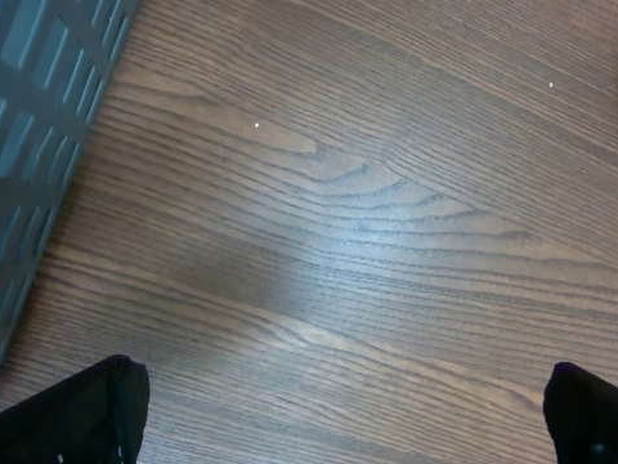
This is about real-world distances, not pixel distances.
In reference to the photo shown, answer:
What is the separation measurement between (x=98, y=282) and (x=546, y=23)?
386 mm

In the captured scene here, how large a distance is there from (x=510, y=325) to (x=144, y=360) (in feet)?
0.887

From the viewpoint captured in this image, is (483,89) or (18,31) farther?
(483,89)

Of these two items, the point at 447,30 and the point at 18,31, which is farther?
the point at 447,30

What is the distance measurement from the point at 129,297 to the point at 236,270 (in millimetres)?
69

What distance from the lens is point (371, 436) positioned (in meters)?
0.305

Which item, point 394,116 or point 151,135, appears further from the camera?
point 394,116

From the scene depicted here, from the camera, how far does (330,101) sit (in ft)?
0.976

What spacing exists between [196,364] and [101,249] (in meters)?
0.096

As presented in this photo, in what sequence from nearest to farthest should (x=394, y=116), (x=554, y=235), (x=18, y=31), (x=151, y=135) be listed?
(x=18, y=31), (x=151, y=135), (x=394, y=116), (x=554, y=235)

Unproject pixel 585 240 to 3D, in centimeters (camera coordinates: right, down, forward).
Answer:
(23.1, 0.7, 33.0)

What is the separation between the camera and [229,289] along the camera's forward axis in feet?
0.948

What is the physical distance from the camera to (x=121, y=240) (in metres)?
0.279

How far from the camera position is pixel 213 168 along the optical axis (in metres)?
0.286

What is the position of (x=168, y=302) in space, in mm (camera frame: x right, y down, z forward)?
(-92, 46, 283)

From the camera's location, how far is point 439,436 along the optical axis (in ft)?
1.026

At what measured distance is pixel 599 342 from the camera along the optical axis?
0.333 m

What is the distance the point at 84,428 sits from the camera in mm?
80

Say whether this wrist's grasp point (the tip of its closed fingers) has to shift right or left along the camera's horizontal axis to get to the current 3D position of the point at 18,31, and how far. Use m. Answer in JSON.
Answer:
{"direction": "left", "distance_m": 0.096}

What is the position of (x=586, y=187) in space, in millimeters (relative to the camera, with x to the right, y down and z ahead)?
(232, -37, 330)

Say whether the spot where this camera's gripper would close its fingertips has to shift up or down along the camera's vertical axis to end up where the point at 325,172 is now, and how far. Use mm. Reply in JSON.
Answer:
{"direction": "up", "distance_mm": 76}

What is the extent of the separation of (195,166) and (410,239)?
16.0cm

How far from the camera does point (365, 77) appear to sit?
11.86 inches

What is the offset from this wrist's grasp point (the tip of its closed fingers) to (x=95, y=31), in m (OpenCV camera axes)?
(-0.103, -0.125, 0.103)

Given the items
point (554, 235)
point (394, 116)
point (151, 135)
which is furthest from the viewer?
point (554, 235)

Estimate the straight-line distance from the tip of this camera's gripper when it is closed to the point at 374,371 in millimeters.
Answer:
224
